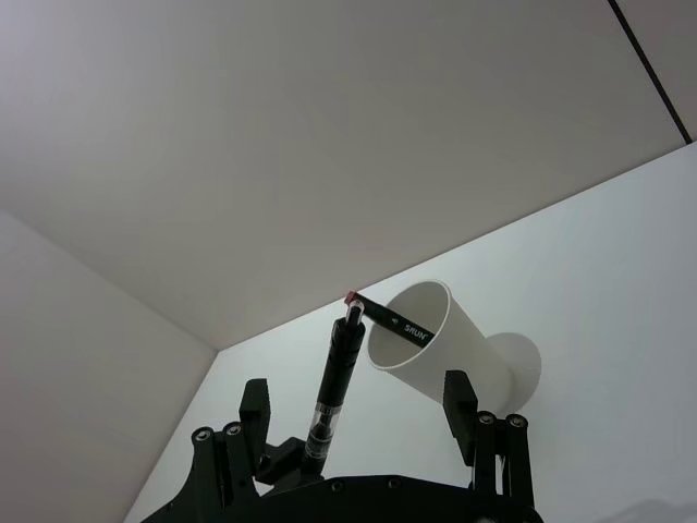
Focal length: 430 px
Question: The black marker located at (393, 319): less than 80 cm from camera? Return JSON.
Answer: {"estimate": true}

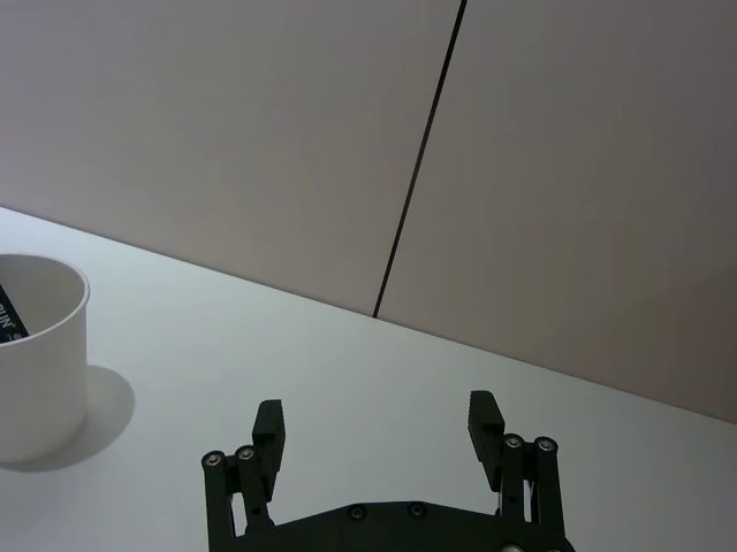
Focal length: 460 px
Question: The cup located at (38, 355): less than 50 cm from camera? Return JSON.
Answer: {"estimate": true}

